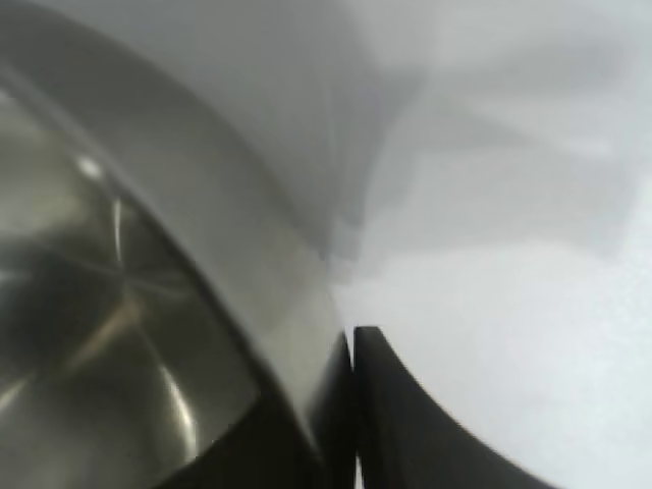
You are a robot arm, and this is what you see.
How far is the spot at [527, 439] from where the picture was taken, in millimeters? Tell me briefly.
Close to 201 mm.
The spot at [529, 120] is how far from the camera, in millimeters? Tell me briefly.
The camera is 165 mm from the spot at [529, 120].
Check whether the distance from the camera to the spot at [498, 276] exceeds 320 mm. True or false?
False.
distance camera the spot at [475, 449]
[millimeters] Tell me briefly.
About 72 mm from the camera.
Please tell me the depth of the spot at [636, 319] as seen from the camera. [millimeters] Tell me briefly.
It's roughly 175 mm from the lens.
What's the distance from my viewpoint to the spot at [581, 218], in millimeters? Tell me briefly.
About 170 mm from the camera.
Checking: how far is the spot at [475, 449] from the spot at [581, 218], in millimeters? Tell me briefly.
It's about 121 mm.
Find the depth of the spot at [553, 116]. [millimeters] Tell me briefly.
About 163 mm.
